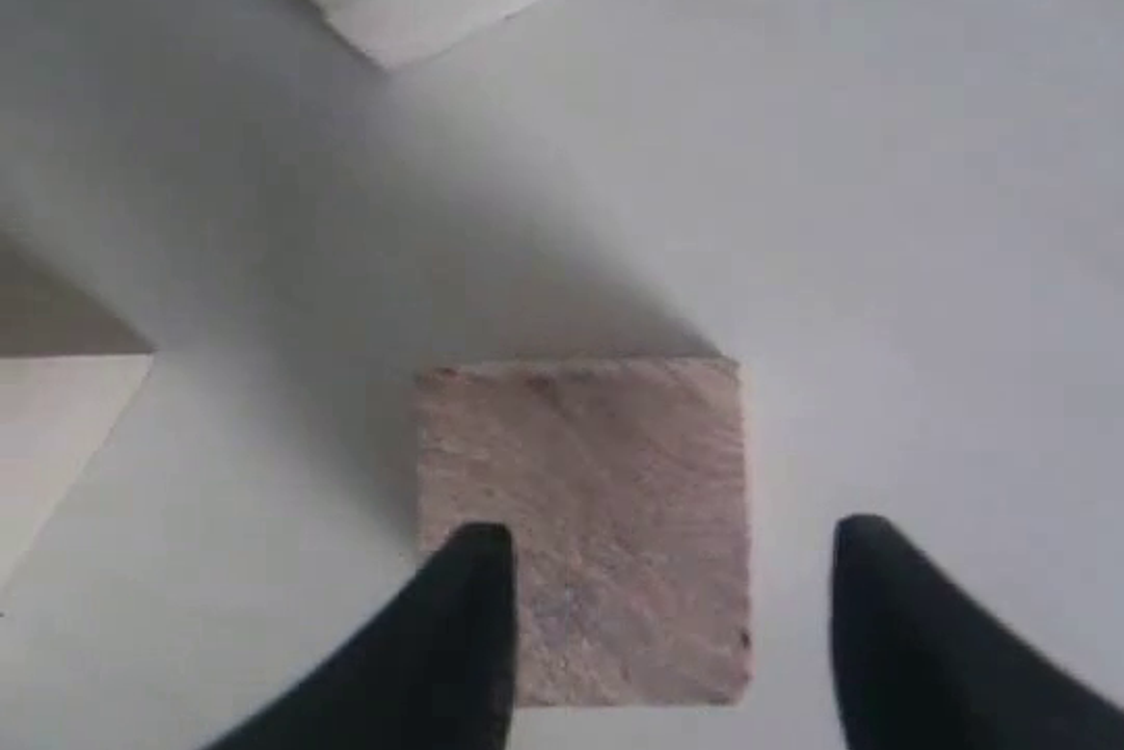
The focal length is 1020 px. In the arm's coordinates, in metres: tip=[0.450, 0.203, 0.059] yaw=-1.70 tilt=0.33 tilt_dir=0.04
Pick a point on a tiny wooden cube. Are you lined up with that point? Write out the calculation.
Tiny wooden cube: at (607, 464)
Spot straight below the gripper: (678, 538)
Error right in the image ≈ -0.010 m
Error up in the image ≈ 0.011 m
Image right, in the arm's axes = (cos(yaw), sin(yaw)) = (cos(-1.70), sin(-1.70)) = (-0.129, -0.992)
Image up, in the arm's axes = (-sin(yaw), cos(yaw)) = (0.992, -0.129)
Move = error right × image right + error up × image up = -0.010 × (-0.129, -0.992) + 0.011 × (0.992, -0.129) = (0.012, 0.009) m
Target = tip + move = (0.450, 0.203) + (0.012, 0.009) = (0.462, 0.212) m
Distance to move = √(0.012² + 0.009²) = 0.015 m
Lined up (within 0.02 m)? 0.015 < 0.02, so yes
